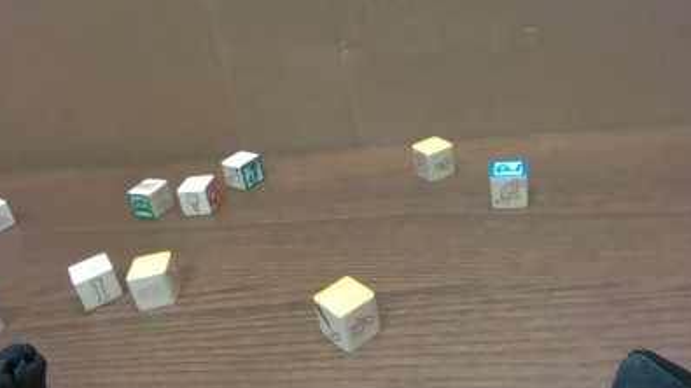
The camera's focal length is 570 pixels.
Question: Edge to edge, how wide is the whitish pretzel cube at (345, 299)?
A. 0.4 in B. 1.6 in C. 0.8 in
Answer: B

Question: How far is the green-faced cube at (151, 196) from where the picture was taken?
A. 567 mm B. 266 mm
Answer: A

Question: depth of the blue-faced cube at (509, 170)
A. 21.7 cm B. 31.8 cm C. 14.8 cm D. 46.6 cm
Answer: D

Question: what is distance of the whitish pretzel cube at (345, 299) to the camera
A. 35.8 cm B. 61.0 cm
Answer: A

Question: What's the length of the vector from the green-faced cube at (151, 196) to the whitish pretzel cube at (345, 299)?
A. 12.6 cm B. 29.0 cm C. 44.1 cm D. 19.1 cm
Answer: B

